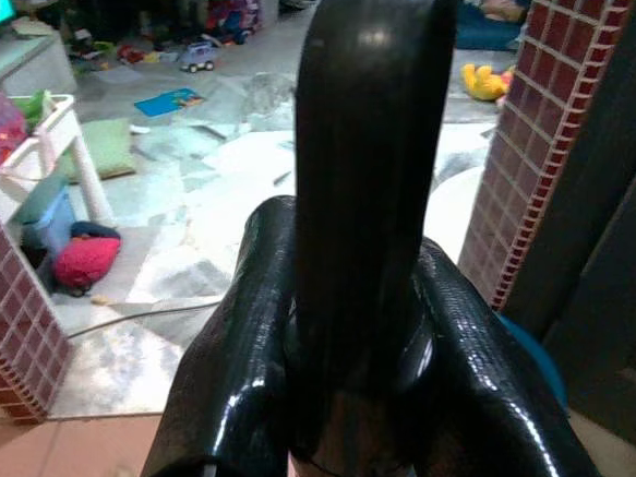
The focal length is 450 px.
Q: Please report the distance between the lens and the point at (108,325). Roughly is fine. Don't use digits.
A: One thousand sixty-seven millimetres
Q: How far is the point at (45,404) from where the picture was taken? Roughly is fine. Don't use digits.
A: Eight hundred seventy-eight millimetres
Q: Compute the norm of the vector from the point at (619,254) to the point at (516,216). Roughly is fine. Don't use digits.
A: One hundred sixty-two millimetres
